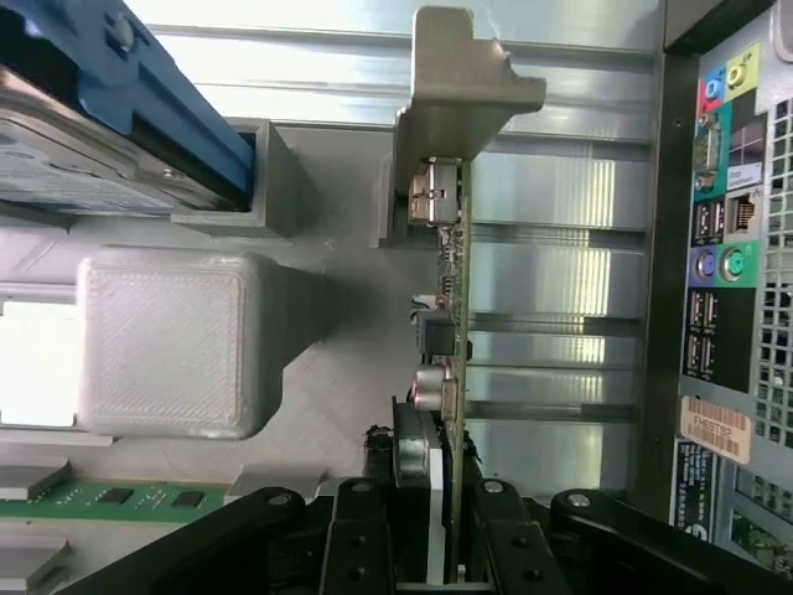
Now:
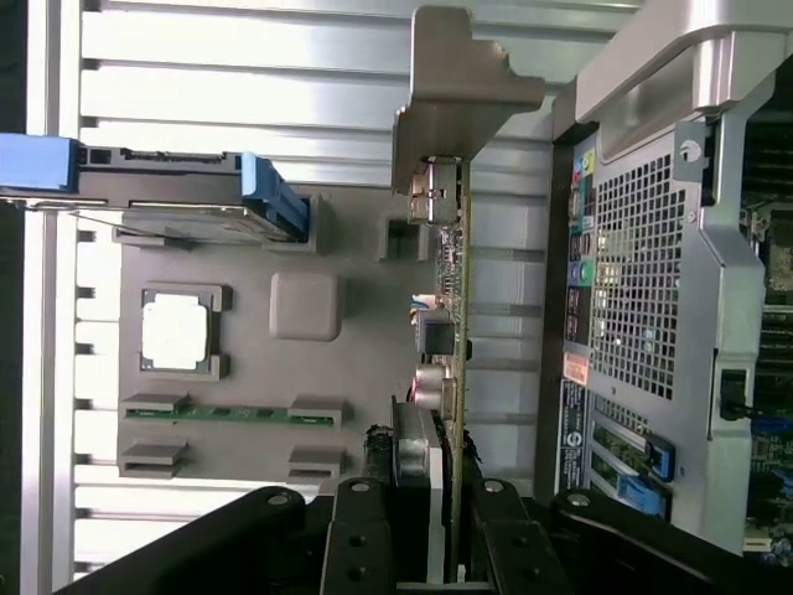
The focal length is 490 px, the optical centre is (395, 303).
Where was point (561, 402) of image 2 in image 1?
[675, 475]
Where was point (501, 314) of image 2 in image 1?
[566, 331]
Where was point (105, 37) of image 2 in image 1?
out of view
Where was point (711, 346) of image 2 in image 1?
out of view
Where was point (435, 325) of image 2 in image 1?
on the gripper
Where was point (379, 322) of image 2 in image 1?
[378, 347]
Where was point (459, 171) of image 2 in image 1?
on the gripper
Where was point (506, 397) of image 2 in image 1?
[579, 463]
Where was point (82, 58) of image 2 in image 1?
out of view
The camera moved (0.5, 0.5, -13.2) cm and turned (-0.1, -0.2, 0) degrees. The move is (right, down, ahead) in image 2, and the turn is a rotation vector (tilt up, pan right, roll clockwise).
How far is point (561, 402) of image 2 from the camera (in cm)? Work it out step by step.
Same point in image 1: (675, 475)
Lens distortion: small
Without the rotation = (675, 475) rotated by (0.1, 0.2, 0) degrees = (677, 474)
Parallax in x = 677 − 561 = 116 px
Pixels from centre = 677 − 395 = 282 px
Depth = (focal length × move right − pixels from centre × move ahead) / parallax = (490 × 0.5 − 282 × (-13.2)) / 116 = (245 − (-3722.4)) / 116 = 3967.4 / 116 = 34.2 cm
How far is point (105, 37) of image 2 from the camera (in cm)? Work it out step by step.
Same point in image 1: out of view, so can't triangulate
Estimated depth ≈ 33.9 cm
